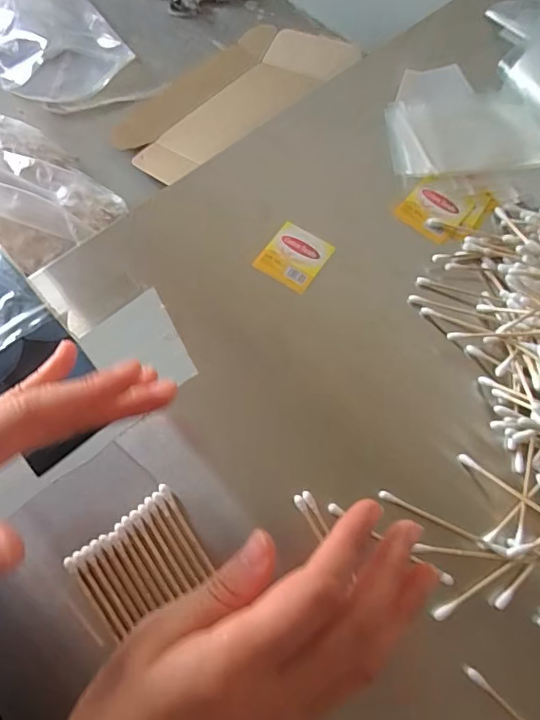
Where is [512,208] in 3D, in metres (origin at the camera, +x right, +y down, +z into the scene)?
(0.167, -0.104, 0.328)

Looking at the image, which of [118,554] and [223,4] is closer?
[118,554]

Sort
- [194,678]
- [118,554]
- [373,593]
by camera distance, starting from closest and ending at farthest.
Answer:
[194,678]
[373,593]
[118,554]

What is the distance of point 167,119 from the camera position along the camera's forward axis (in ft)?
3.299

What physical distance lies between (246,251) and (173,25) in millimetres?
985

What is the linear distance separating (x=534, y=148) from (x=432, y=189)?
91 millimetres

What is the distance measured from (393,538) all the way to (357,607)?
0.035 metres

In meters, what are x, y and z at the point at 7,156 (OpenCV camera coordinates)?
(-0.451, -0.350, 0.821)

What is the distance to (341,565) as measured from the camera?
0.184m

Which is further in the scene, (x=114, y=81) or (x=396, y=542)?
(x=114, y=81)

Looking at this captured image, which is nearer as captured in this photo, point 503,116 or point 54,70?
point 503,116

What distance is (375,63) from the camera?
390mm

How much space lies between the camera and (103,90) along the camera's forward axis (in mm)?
994

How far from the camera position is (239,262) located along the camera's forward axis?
35.9 centimetres

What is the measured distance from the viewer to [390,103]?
0.360 m

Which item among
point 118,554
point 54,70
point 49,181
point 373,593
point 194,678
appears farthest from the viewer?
point 54,70

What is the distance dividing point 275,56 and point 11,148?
0.554 metres

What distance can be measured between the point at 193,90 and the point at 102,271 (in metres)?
0.868

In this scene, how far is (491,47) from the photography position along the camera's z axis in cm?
41.0

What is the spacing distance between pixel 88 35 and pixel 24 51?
0.431ft

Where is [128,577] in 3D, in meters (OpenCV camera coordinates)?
(-0.074, 0.113, 0.248)

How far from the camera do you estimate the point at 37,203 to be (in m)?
0.728

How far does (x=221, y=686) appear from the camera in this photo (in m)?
0.162
